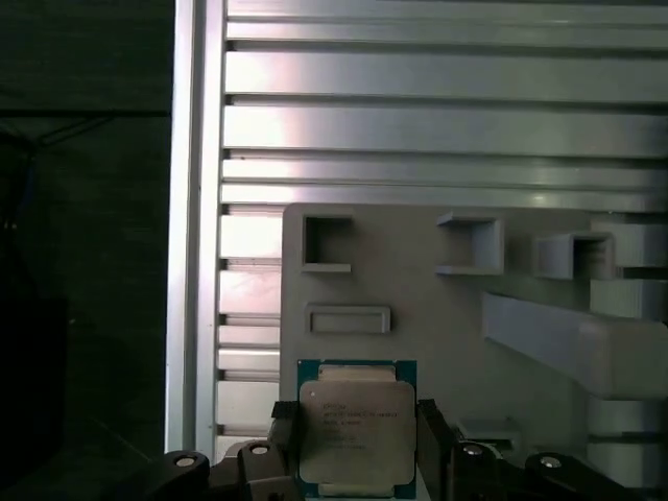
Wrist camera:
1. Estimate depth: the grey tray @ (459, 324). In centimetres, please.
about 29.1 centimetres
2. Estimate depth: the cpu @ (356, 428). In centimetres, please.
about 15.0 centimetres
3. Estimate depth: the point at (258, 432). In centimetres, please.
about 29.7 centimetres
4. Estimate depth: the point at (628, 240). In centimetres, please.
about 29.7 centimetres
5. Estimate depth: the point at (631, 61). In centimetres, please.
about 29.8 centimetres
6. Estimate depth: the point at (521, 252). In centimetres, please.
about 29.2 centimetres
